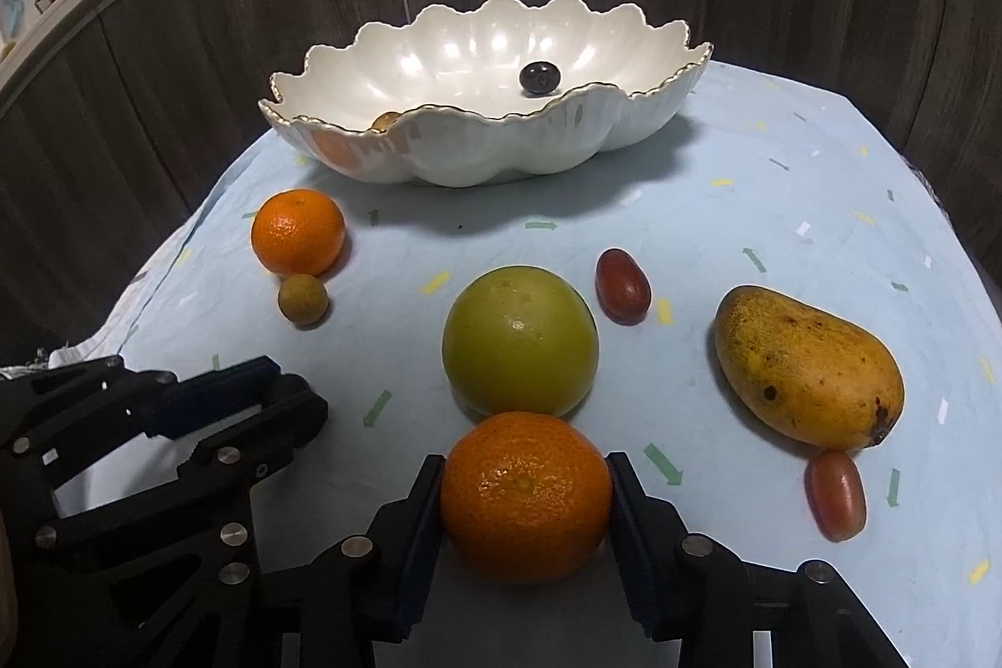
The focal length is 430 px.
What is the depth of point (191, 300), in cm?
18.9
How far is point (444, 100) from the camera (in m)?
0.28
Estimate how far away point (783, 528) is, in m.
0.11
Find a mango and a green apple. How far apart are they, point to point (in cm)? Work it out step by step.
Mango: at (807, 376), depth ~ 10.6 cm
Green apple: at (520, 341), depth ~ 11.2 cm
Offset across the image ~ 8.4 cm
Depth offset = 11.2 - 10.6 = 0.6 cm
Distance = sqrt(offset across the image**2 + depth offset**2) = sqrt(8.4**2 + 0.6**2) = 8.4 cm
